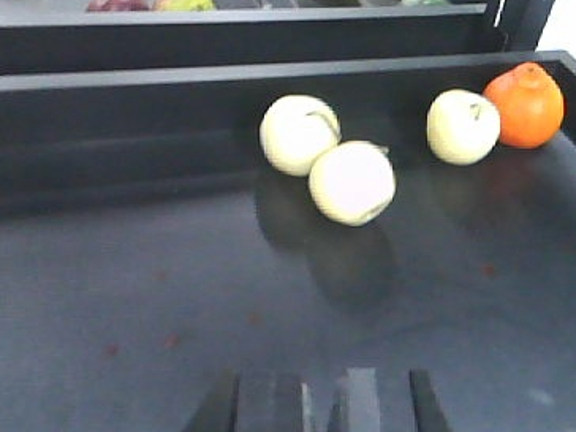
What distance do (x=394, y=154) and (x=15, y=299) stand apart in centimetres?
42.3

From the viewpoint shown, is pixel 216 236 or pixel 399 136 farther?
pixel 399 136

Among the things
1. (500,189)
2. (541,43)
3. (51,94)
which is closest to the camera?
(51,94)

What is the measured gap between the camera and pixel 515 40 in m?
0.933

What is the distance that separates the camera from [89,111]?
0.776 metres

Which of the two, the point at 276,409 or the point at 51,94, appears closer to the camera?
the point at 276,409

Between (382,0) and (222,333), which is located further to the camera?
(382,0)

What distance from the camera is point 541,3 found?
0.900 metres

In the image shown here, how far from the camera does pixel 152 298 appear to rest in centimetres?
65.6

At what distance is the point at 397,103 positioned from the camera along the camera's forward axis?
0.899 m

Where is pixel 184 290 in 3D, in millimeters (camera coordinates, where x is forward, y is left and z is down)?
(667, 88, 63)

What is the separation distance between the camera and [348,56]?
967 millimetres

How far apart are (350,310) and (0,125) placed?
374 mm

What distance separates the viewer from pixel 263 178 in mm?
797

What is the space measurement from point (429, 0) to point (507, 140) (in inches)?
10.30

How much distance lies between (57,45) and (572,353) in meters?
0.595

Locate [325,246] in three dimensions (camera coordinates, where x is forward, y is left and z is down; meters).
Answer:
(0.731, -0.034, 0.028)

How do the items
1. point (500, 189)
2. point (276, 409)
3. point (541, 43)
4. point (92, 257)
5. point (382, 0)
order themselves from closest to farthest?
point (276, 409) → point (92, 257) → point (500, 189) → point (382, 0) → point (541, 43)

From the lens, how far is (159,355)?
613 millimetres

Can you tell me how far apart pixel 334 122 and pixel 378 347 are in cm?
24.4

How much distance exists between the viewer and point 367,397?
106mm

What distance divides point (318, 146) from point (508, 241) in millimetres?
212

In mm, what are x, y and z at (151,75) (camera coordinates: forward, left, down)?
(786, 136, -140)
